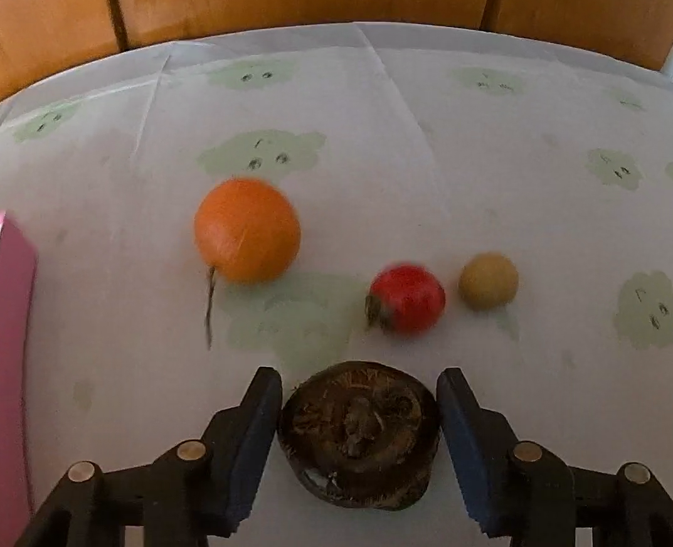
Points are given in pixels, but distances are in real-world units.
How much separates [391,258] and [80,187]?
0.580 ft

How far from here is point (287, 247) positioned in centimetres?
13.9

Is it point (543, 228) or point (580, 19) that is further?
point (580, 19)

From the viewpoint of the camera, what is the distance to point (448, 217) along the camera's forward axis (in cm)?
18.1

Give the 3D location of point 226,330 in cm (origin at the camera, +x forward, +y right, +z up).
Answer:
(14.3, -4.2, -2.2)

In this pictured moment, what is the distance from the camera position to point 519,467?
6.7 cm

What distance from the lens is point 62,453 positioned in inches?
4.21

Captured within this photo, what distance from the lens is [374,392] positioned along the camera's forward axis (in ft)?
0.340

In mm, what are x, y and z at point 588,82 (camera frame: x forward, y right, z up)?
(302, 259, 201)

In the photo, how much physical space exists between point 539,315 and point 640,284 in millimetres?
82

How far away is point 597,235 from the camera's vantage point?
184mm

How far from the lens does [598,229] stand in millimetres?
186

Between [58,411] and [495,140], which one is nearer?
[58,411]

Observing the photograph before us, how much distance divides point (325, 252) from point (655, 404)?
175 mm

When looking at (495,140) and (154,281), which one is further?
(495,140)

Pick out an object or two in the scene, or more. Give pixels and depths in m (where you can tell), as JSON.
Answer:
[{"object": "dark brown fruit", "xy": [359, 434], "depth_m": 0.097}, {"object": "tablecloth", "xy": [487, 120], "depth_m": 0.233}, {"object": "tan ball", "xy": [488, 280], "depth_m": 0.144}, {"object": "pink box", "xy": [7, 340]}]

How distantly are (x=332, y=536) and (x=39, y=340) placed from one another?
0.143m

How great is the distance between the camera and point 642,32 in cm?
34.7
